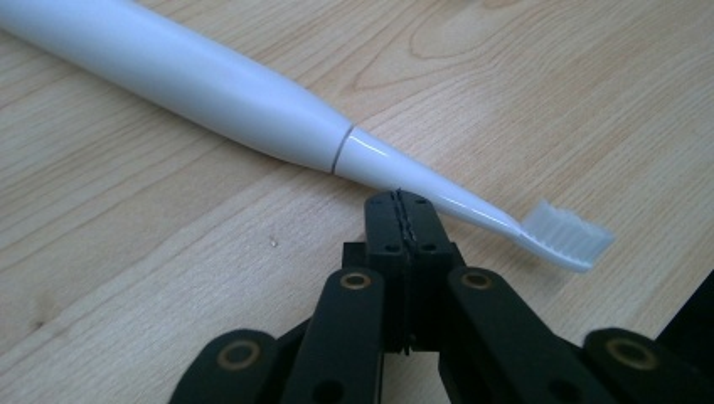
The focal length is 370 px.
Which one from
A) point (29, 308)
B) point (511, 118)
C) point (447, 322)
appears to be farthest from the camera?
point (511, 118)

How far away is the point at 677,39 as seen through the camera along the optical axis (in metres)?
0.158

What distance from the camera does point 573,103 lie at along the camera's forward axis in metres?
0.141

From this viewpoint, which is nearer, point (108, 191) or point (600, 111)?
point (108, 191)

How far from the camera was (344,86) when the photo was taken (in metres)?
0.131

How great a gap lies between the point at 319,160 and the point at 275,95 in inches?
0.91

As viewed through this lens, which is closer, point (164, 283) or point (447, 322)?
point (447, 322)

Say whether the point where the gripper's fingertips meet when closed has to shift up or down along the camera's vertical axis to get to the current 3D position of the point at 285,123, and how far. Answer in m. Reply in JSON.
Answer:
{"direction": "up", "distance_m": 0.031}

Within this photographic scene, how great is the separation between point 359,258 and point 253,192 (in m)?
0.047

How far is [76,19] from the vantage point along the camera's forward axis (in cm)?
10.6

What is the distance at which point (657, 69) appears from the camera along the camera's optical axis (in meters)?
0.151

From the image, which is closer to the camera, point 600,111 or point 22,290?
point 22,290

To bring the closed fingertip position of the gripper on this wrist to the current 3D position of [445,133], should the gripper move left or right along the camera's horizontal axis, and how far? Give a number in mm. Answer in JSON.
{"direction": "right", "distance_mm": 22}

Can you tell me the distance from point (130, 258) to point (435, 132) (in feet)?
0.344

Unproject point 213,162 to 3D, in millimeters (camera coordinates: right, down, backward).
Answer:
(-46, -13, -117)

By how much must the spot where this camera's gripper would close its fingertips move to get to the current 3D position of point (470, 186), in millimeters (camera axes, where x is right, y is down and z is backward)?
(29, -13, -12)

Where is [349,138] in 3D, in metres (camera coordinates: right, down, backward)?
(-0.002, -0.017, -0.099)

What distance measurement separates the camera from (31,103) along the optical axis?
0.115 meters

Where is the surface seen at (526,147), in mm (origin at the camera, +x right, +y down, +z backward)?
(61, -20, -132)

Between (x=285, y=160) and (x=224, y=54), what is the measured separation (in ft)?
0.119

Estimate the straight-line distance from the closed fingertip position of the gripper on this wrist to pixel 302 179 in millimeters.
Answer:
32

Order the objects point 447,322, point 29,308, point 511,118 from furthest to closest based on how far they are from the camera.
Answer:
point 511,118
point 29,308
point 447,322

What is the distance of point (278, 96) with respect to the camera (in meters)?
0.108

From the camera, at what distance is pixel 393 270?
76 millimetres

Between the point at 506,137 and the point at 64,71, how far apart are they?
15.3cm

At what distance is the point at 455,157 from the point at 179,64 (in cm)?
9.2

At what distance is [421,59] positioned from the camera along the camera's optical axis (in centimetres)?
13.9
